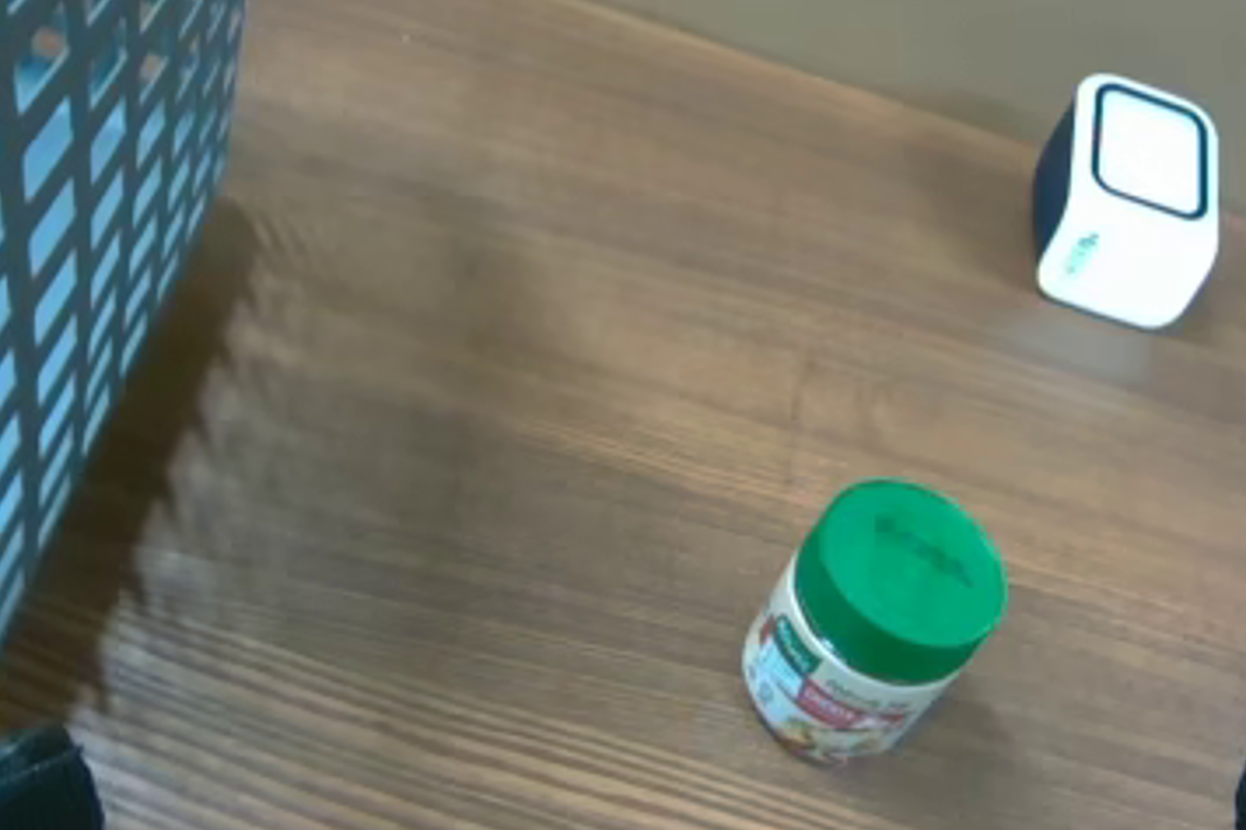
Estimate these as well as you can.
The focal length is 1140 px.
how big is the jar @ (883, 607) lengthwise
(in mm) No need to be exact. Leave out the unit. 104
